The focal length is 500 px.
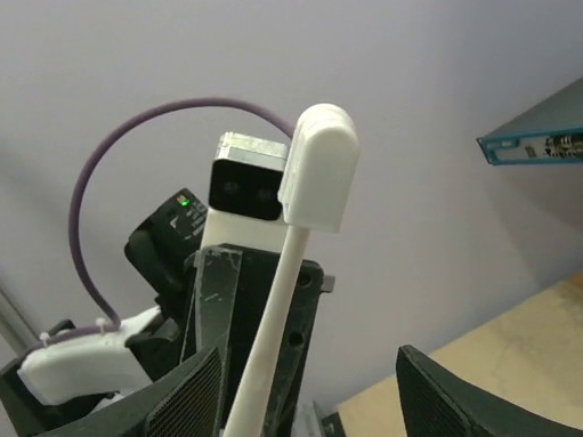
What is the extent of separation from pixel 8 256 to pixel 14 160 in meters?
0.142

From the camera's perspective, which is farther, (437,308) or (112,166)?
(437,308)

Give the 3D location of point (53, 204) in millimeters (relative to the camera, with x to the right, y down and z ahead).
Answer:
(-338, -19, 719)

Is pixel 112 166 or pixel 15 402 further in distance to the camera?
pixel 112 166

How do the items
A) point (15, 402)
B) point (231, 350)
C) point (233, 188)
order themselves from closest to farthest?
point (231, 350)
point (233, 188)
point (15, 402)

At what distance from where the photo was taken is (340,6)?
684 millimetres

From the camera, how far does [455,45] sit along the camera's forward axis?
27.84 inches

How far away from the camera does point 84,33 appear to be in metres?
0.665

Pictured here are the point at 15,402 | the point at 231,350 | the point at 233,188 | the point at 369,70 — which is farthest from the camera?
the point at 369,70

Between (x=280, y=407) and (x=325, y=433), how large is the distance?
0.554 m

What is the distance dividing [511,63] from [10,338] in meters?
0.826

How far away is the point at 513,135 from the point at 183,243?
45.3 centimetres

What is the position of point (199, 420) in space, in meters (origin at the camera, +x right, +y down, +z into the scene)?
(-0.021, 0.047, 0.114)

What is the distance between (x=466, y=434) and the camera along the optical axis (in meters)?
0.079

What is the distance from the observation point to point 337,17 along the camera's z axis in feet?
2.254

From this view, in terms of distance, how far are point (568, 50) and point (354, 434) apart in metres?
0.653

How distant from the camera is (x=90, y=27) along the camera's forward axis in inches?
26.12

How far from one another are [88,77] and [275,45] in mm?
255

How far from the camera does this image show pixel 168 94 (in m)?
0.692

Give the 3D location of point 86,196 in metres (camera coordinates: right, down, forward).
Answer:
(-0.290, -0.031, 0.716)

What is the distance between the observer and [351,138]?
0.365ft

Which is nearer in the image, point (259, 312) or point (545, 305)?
point (259, 312)

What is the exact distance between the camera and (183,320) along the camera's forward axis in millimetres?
366
